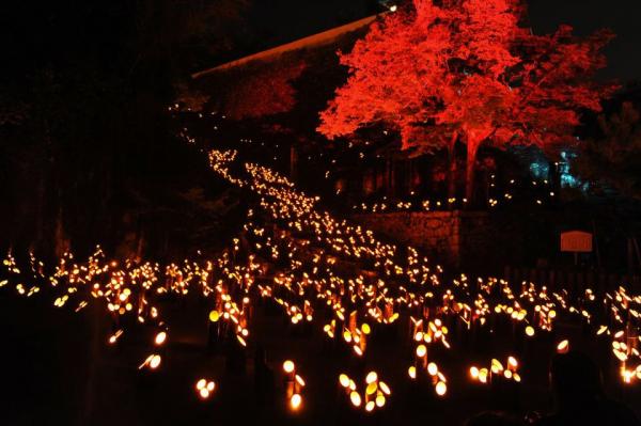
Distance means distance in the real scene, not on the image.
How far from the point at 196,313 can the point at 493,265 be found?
849 centimetres

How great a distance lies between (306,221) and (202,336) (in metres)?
7.20

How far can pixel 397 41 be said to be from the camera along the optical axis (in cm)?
1272

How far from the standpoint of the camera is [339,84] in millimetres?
20297

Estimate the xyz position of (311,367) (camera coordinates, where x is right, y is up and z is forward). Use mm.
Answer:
(-95, -1625, 5395)

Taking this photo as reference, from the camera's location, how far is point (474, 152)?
43.8ft

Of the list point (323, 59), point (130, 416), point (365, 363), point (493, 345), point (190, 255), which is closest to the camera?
point (130, 416)

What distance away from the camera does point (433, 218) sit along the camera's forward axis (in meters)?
13.7

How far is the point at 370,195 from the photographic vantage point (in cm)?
1786

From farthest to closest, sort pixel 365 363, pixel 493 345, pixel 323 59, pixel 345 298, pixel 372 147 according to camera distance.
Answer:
pixel 323 59, pixel 372 147, pixel 345 298, pixel 493 345, pixel 365 363

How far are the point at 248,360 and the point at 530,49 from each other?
36.7ft

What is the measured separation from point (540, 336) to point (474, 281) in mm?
5417

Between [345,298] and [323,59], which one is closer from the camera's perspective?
[345,298]

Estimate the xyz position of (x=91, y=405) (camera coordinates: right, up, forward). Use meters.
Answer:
(-1.86, -1.56, 4.16)

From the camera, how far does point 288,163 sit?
66.8 feet

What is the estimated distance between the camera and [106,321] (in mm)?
7059

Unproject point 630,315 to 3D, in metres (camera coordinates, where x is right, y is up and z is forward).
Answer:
(4.17, -1.38, 6.91)

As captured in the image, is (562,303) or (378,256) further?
(378,256)

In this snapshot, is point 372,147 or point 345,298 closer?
point 345,298

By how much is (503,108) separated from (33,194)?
11.1 meters

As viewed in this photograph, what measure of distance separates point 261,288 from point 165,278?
249cm

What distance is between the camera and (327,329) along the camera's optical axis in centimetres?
568

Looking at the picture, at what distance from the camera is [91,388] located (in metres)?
4.54
